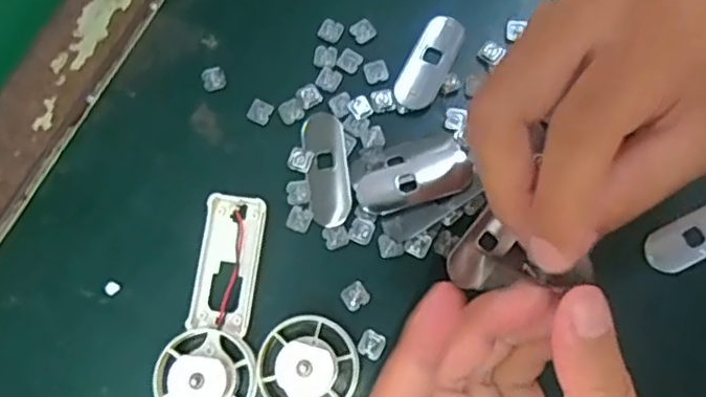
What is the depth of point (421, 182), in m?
0.285
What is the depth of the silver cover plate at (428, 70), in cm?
30.2
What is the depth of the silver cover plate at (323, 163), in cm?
29.1
